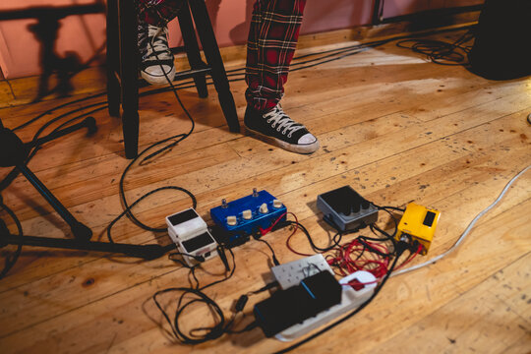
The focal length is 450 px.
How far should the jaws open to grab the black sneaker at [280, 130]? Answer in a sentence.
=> I'd say 0.3 feet.
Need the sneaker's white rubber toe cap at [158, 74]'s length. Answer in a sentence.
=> It comes to about 0.3 feet.
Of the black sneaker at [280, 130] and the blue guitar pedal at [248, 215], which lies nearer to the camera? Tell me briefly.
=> Should be the blue guitar pedal.
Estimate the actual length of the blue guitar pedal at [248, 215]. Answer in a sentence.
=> I make the blue guitar pedal at [248, 215] about 0.5 feet.
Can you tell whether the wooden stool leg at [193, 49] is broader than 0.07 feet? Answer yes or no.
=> yes
